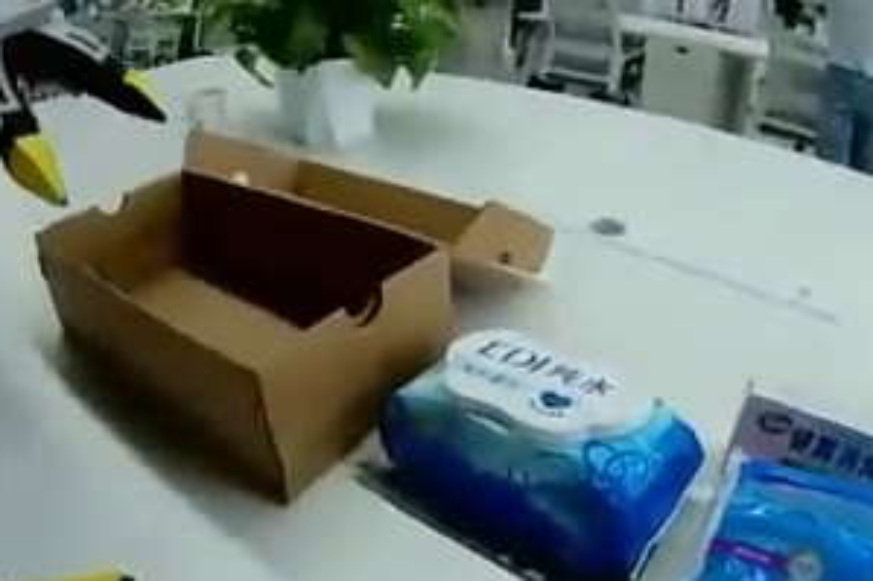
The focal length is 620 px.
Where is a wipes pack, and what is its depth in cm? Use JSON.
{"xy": [524, 448], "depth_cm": 26.9}
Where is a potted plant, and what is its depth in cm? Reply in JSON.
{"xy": [340, 16], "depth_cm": 71.7}
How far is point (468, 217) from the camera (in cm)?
53.7
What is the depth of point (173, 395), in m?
0.317
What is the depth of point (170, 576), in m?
0.251
